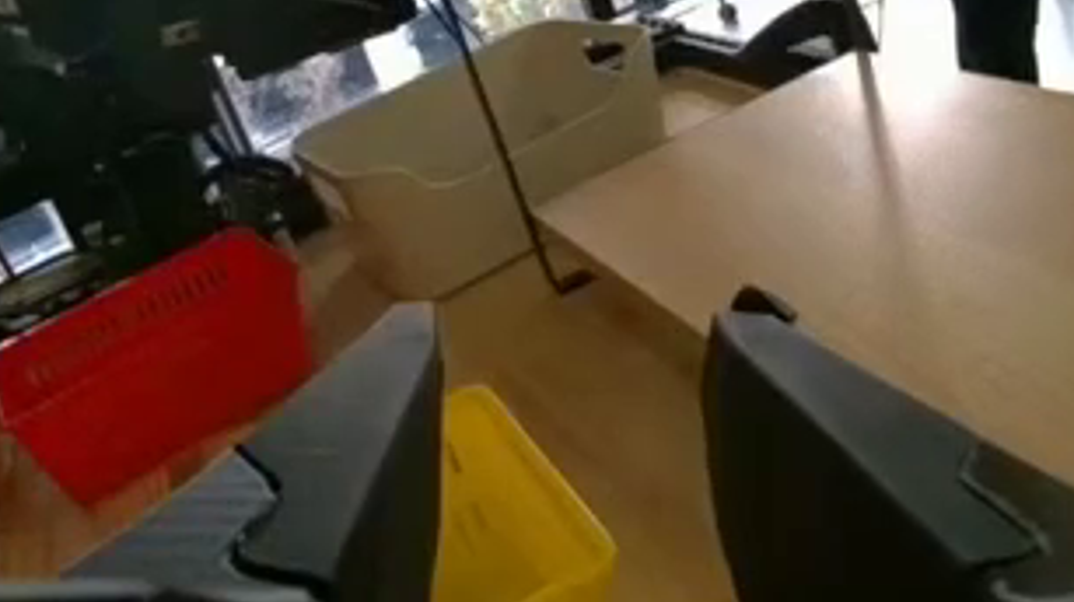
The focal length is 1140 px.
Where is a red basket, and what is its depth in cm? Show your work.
Location: (159, 365)
Opposite edges: (17, 440), (300, 293)
Size in the image = √((300 − 17)² + (440 − 293)²) = 319 px
Physical size ≈ 14.1 cm
Distance = focal length × physical size / size in the image = 1140 × 14.1 / 319 = 50.4 cm
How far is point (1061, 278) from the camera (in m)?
0.354
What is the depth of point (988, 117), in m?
0.482
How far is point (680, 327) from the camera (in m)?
0.411
